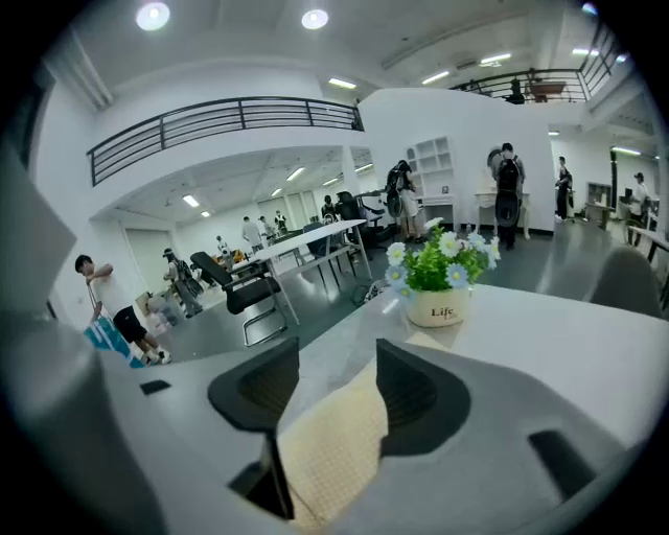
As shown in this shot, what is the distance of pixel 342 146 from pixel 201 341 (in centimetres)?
475.0

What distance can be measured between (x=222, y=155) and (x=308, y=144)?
177.1cm

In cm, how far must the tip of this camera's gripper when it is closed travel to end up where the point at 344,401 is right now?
14.2

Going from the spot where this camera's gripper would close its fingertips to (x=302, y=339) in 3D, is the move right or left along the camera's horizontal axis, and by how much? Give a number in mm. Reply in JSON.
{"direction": "left", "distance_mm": 297}

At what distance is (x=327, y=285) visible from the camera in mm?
2149

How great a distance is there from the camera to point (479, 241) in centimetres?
18.1

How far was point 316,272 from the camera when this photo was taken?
2766 millimetres

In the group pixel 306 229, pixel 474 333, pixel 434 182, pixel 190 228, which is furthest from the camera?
pixel 190 228

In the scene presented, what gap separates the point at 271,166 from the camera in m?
3.60

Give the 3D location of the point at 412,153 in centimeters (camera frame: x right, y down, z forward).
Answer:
(167.0, -240.4, 289.0)

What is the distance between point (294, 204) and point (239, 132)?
320.6 centimetres

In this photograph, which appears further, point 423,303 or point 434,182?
point 434,182

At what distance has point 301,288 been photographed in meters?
2.28

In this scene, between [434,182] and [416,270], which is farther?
[434,182]

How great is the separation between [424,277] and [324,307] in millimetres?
1557

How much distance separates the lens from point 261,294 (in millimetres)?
1316

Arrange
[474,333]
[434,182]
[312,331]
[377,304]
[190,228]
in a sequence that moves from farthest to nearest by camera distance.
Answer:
1. [190,228]
2. [434,182]
3. [312,331]
4. [377,304]
5. [474,333]

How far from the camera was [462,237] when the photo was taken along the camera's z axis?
240.0cm

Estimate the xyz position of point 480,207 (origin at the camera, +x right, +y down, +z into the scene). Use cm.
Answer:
(274.5, -104.0, 231.2)

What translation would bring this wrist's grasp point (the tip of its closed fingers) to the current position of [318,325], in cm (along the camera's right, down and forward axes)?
(-16.8, 55.4, 132.5)

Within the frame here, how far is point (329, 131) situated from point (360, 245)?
10.533ft

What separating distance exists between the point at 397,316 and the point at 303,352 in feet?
0.71

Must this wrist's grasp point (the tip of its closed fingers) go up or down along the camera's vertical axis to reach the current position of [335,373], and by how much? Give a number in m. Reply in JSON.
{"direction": "down", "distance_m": 0.138}

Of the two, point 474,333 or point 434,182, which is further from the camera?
point 434,182

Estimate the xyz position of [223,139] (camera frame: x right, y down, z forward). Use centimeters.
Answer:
(-202.9, -218.8, 202.7)

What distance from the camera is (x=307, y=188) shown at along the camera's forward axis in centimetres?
532.1

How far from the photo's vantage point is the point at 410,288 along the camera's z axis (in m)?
0.22
